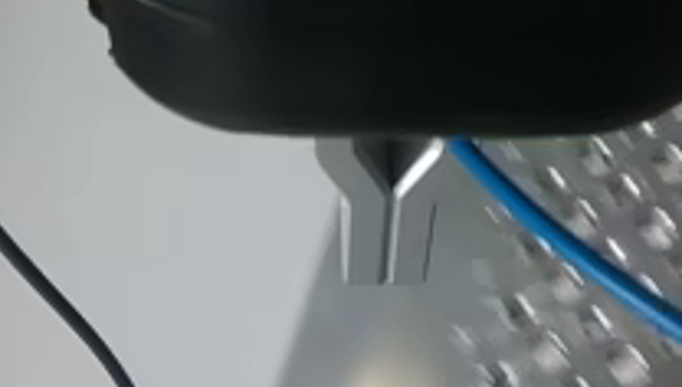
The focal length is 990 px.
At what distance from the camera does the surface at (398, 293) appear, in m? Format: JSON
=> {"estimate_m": 0.284}
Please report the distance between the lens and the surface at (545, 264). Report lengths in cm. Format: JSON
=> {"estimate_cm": 27.6}
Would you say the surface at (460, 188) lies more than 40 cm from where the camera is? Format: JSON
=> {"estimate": false}
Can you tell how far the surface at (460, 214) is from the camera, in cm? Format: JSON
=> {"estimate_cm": 29.0}
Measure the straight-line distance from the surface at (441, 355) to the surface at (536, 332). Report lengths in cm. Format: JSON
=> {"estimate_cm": 2.6}
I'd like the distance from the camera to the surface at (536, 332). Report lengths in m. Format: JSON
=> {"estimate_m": 0.268}
